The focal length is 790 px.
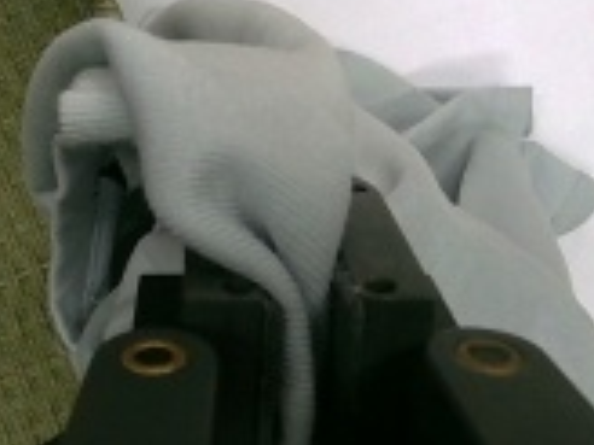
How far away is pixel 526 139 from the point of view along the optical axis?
1.410 ft

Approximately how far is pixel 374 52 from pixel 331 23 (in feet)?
0.09

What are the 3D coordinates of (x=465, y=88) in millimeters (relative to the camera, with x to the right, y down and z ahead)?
(86, -71, 424)

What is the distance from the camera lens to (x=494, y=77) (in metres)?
0.43

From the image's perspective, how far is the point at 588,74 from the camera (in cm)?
43.9

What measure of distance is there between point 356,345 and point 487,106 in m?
0.35

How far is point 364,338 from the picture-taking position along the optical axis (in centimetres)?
8.1

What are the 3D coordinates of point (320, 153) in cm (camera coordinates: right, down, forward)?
(0.2, -0.8, 9.5)

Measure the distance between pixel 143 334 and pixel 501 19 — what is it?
0.40 m

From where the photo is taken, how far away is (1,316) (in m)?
0.37

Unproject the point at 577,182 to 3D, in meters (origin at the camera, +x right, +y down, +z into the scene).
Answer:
(0.145, -0.022, 0.434)

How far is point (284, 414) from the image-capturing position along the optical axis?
0.09 meters

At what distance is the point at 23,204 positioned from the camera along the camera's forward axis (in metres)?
0.38

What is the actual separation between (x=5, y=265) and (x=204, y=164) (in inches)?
12.62

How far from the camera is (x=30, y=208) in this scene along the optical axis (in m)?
0.38

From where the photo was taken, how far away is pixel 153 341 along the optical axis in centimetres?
7.6
